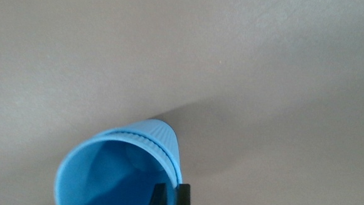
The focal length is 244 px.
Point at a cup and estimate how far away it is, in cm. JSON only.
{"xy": [112, 183], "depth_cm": 21.3}
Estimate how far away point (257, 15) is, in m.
0.253
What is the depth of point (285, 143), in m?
0.274
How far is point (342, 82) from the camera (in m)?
0.261
